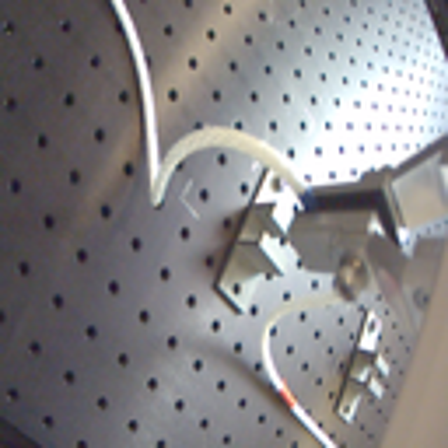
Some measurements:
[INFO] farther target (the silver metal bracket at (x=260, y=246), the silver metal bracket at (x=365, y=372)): The silver metal bracket at (x=365, y=372)
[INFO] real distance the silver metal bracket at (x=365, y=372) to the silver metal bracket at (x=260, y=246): 20.3 centimeters
